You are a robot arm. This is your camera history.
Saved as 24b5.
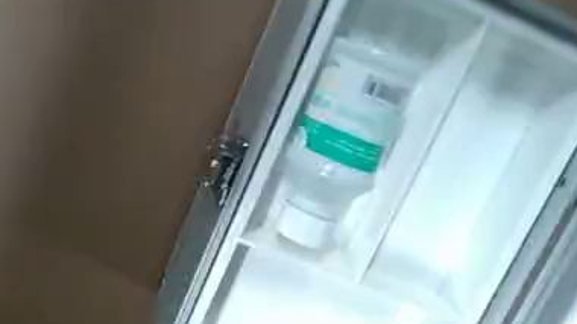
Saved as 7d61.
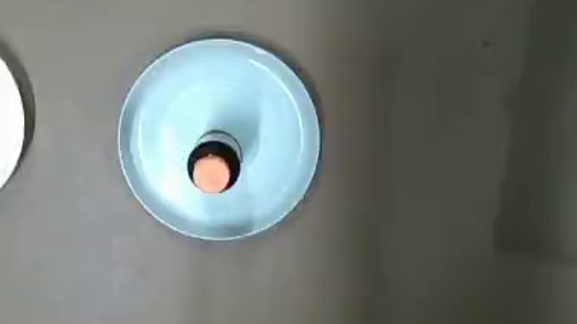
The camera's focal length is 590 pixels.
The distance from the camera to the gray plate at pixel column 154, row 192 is 56 cm.
